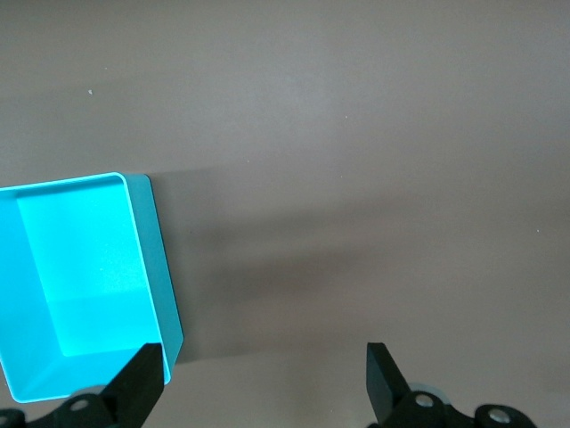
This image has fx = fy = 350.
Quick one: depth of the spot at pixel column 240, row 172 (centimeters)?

The depth is 54.6 cm.

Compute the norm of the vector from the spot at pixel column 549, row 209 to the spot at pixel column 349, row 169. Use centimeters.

About 33.5 cm.

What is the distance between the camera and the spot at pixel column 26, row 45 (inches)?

Its depth is about 20.0 in.

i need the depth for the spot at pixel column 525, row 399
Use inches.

Roughly 24.9 in.

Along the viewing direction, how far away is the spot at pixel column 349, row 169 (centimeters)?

Its depth is about 54.5 cm.

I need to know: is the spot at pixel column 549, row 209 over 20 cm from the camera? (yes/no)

Yes.

